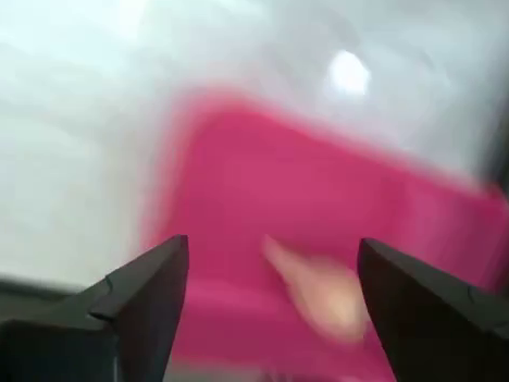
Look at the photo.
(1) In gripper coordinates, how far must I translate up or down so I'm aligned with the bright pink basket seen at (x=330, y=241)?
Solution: Move the gripper 6.3 centimeters down.
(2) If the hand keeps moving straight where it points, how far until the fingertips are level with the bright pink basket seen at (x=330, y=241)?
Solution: Looks like 11.8 centimeters.
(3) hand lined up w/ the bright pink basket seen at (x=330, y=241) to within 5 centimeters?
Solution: no
